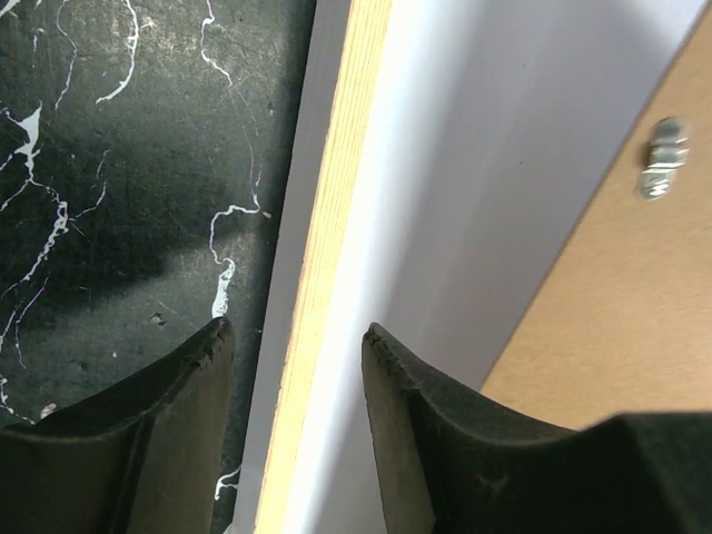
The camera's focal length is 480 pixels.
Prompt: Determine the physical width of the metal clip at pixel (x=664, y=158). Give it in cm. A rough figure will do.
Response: approx. 1 centimetre

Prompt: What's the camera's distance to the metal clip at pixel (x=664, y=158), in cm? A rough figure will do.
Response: approx. 13 centimetres

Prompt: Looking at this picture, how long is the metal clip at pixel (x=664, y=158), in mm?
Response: approx. 22 millimetres

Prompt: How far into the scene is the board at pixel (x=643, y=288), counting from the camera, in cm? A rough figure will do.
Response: approx. 15 centimetres

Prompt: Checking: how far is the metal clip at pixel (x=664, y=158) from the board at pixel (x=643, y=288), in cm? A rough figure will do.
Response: approx. 4 centimetres

